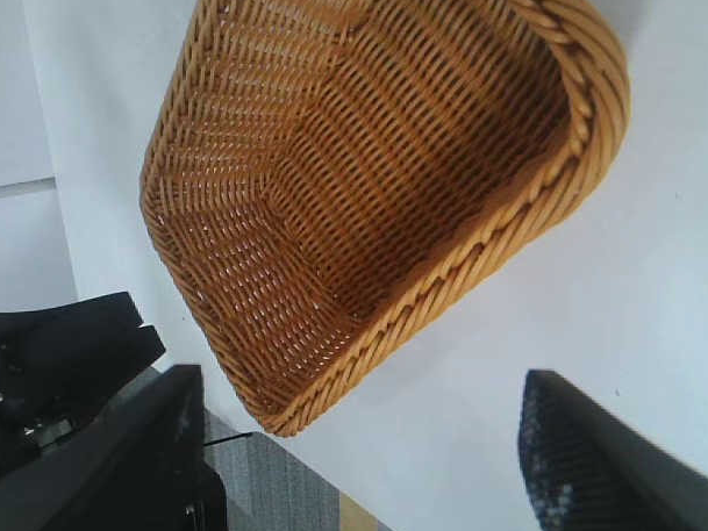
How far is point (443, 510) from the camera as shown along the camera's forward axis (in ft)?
1.254

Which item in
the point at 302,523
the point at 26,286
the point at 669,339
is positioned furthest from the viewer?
the point at 302,523

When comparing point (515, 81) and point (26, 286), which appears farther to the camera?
point (26, 286)

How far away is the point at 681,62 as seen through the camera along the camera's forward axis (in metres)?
0.228

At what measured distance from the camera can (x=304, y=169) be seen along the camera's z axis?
37.6 centimetres

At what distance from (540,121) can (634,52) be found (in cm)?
4.5

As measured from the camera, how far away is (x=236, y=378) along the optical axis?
33.4 centimetres

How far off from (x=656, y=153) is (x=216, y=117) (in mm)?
223

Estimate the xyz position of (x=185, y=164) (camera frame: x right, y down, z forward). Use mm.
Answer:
(-98, -59, 348)

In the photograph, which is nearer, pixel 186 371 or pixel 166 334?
pixel 186 371

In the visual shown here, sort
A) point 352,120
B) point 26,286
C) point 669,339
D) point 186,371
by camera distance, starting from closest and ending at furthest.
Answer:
point 186,371, point 669,339, point 352,120, point 26,286

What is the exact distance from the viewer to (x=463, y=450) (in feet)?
1.161

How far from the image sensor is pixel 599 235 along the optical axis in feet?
0.869

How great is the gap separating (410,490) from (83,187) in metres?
0.512

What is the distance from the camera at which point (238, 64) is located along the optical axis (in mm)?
312

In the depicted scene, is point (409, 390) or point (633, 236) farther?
point (409, 390)

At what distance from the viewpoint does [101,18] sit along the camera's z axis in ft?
1.776

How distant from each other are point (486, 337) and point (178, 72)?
216 mm

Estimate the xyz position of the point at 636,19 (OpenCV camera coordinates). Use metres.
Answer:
(0.112, -0.098, 0.235)

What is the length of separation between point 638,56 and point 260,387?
0.787ft

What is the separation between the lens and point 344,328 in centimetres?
35.0

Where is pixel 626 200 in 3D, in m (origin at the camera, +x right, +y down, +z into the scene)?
(0.116, -0.028, 0.254)

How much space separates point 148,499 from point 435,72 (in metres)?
0.251
